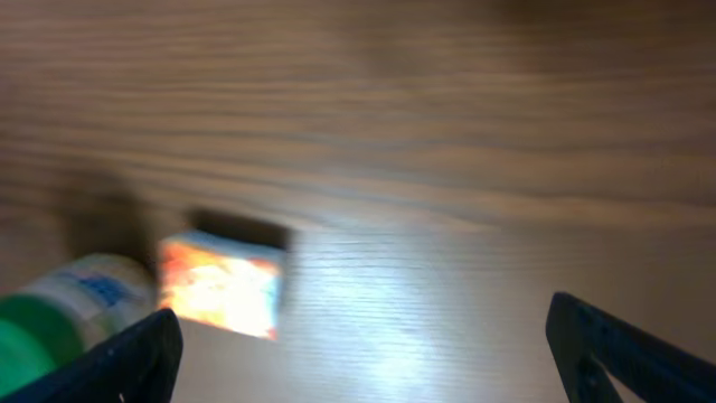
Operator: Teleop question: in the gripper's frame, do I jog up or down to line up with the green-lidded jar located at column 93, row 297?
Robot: Shift down.
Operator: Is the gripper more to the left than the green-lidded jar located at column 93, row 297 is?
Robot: nope
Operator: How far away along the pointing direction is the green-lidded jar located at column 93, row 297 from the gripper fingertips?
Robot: Estimated 0.095 m.
